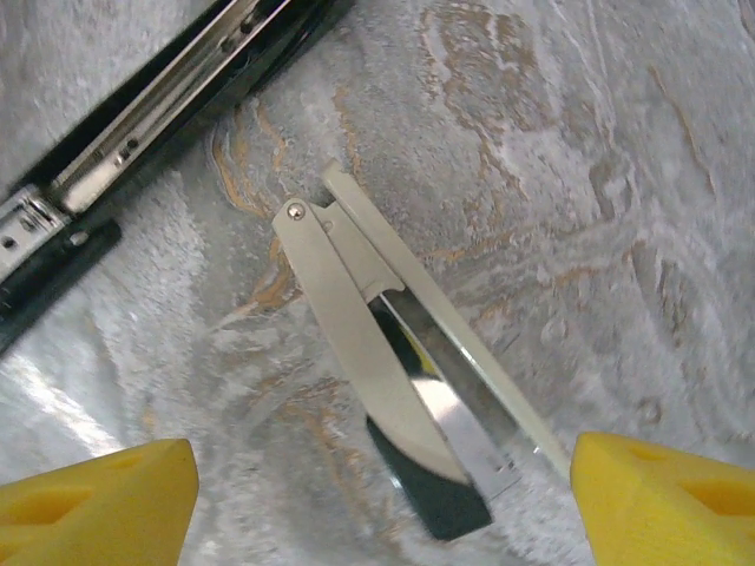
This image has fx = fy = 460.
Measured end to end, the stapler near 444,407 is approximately 14 centimeters.
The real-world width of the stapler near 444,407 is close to 5 centimeters.
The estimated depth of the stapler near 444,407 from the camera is 17 centimeters.
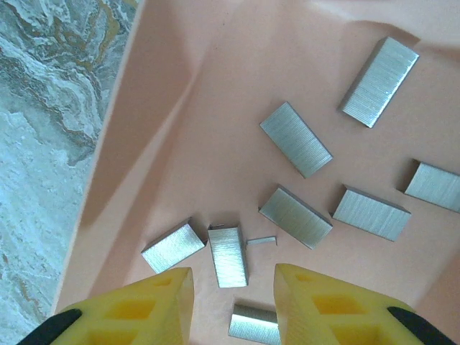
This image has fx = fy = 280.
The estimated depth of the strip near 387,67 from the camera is 9 centimeters.
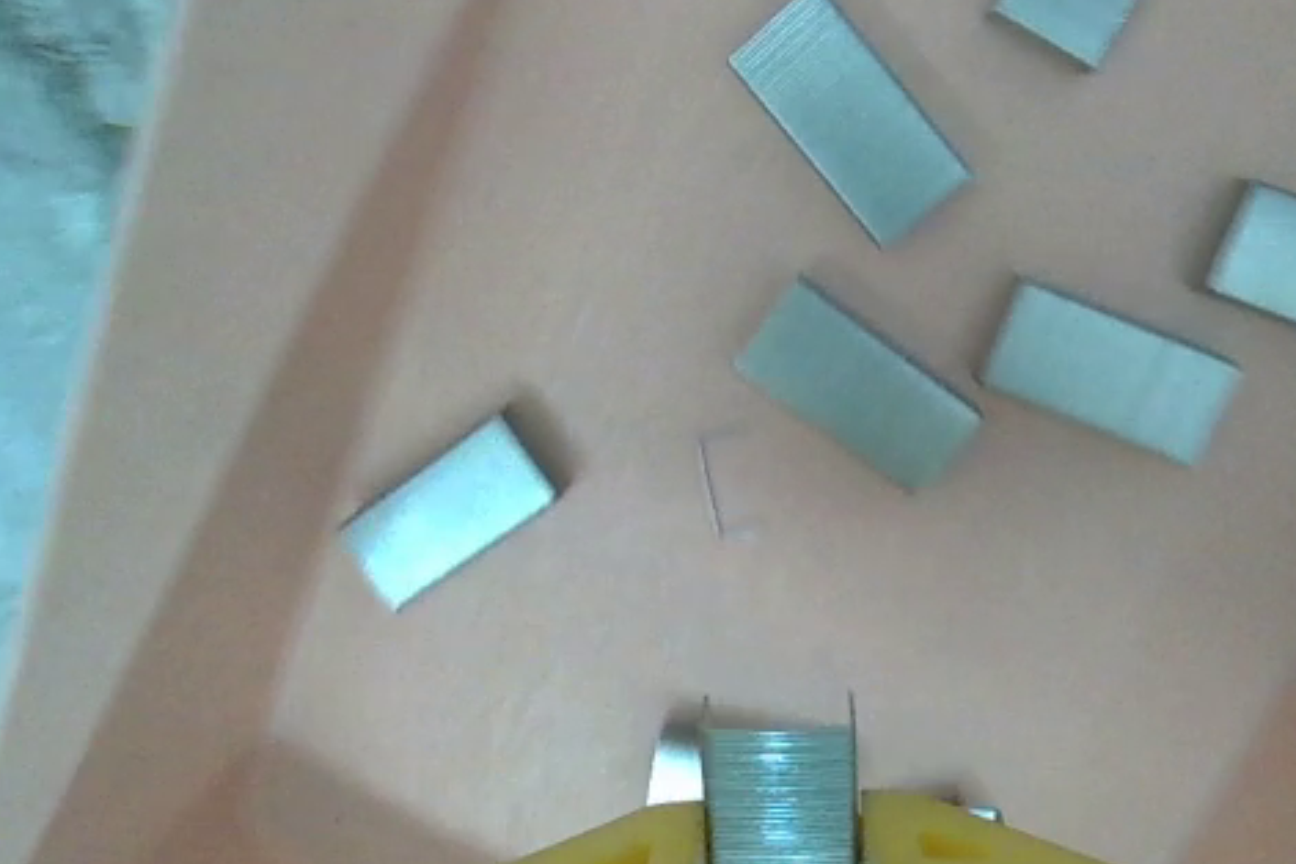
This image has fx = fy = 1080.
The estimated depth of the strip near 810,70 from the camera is 11 centimeters.
